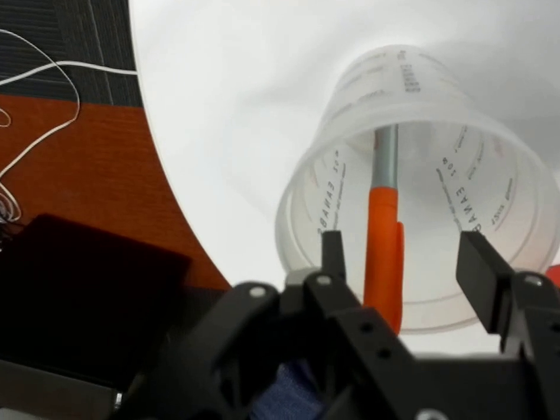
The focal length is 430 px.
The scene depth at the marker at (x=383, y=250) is 17 cm.
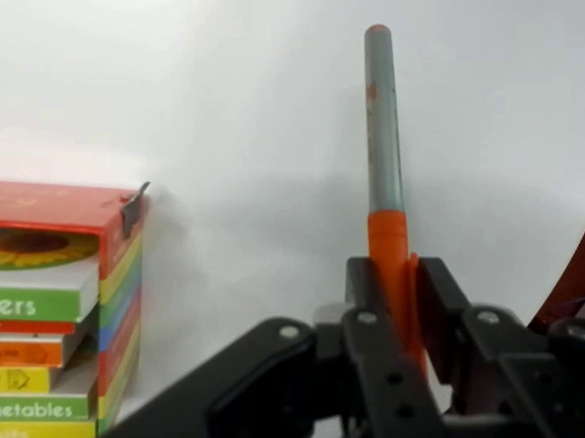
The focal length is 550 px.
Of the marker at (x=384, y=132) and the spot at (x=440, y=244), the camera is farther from the spot at (x=440, y=244).
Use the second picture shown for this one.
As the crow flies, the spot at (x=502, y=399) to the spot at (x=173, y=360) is 27 cm.
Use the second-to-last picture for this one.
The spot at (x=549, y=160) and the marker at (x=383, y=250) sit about 14 cm from each other.
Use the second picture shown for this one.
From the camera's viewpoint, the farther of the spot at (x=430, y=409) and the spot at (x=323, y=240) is the spot at (x=323, y=240).
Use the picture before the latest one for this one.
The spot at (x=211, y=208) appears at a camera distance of 29 cm.
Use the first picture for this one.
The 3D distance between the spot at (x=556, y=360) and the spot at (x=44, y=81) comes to 116 cm.
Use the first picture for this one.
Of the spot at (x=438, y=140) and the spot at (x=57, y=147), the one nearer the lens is the spot at (x=438, y=140).
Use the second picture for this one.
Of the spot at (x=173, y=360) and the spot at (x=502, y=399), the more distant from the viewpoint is the spot at (x=173, y=360).
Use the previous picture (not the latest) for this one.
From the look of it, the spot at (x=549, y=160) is 24 cm from the camera.
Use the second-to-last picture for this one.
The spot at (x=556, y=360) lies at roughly 8 cm from the camera.
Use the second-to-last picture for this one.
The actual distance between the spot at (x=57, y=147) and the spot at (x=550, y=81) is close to 116 cm.
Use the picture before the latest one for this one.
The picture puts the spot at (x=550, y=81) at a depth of 21 cm.
